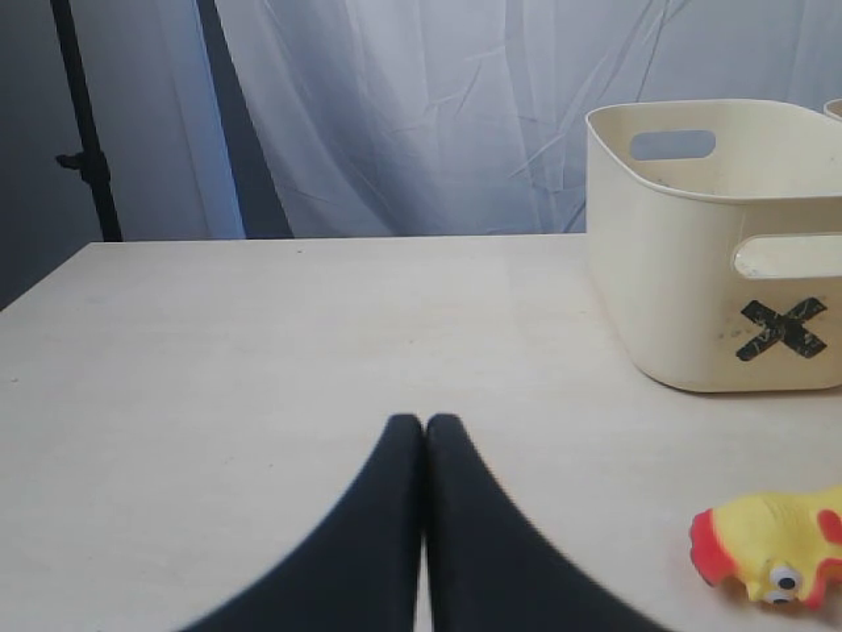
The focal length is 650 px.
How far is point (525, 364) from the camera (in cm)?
47.6
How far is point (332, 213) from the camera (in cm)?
98.1
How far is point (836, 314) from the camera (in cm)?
39.2
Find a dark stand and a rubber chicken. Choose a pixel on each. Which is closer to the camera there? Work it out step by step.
Dark stand: at (92, 165), depth ≈ 78.3 cm
Rubber chicken: at (776, 543), depth ≈ 29.0 cm
Compare the depths: 29.0 < 78.3
Closer to the camera: rubber chicken
